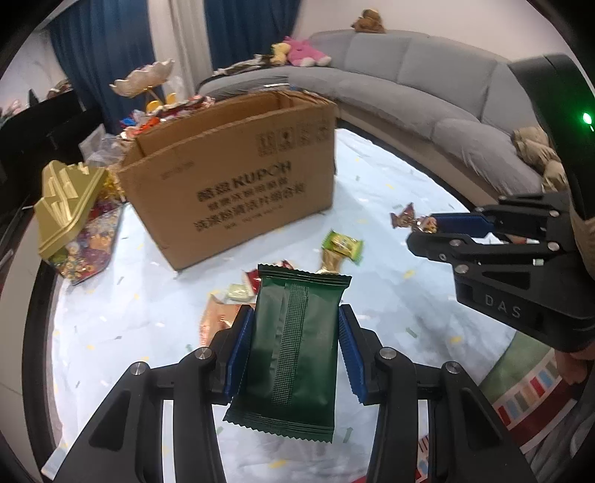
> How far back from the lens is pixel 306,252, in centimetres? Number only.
27.3
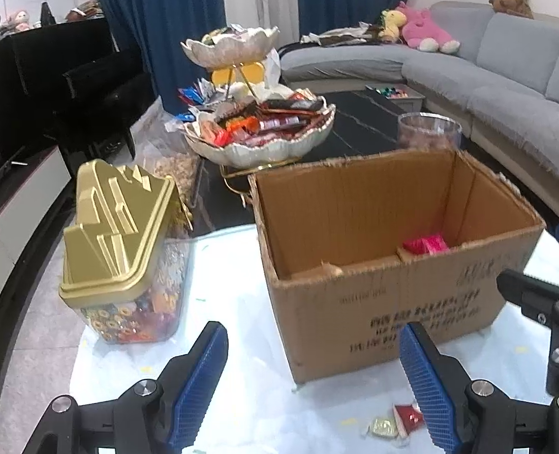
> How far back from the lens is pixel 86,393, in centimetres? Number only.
28.2
